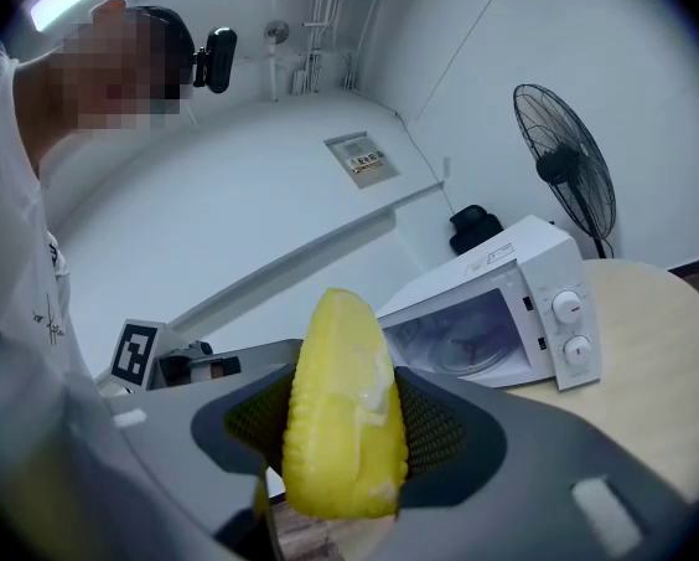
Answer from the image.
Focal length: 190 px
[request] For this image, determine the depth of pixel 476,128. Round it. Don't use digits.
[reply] One hundred two centimetres
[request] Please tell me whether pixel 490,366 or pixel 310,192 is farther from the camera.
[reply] Pixel 310,192
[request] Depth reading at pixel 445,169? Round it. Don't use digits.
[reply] One hundred forty-three centimetres
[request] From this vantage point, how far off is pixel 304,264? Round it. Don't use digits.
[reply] One hundred twenty-four centimetres
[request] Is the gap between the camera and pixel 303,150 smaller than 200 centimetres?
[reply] Yes
